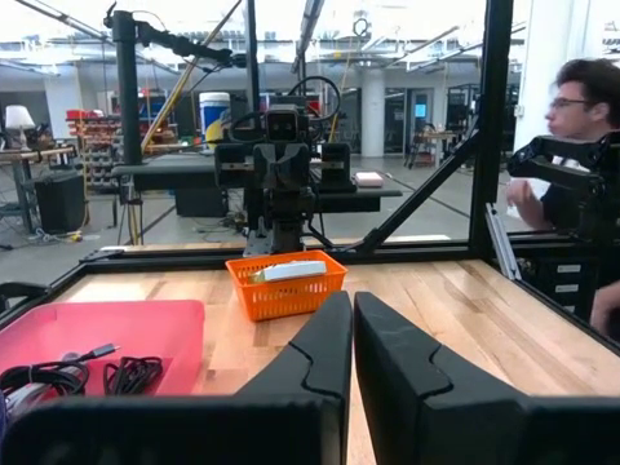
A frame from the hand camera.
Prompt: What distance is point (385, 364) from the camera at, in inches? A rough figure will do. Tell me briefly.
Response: Seen from the camera, point (385, 364) lies at a depth of 3 inches.

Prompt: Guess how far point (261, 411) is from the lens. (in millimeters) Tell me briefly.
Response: The camera is separated from point (261, 411) by 35 millimeters.

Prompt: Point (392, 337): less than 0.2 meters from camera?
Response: yep

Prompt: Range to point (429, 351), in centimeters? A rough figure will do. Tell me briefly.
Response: Point (429, 351) sits 7 centimeters from the camera.

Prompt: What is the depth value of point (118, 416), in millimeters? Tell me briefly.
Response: In camera coordinates, point (118, 416) has a depth of 35 millimeters.

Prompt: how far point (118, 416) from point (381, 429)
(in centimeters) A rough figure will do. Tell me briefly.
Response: The 3D distance between point (118, 416) and point (381, 429) comes to 5 centimeters.

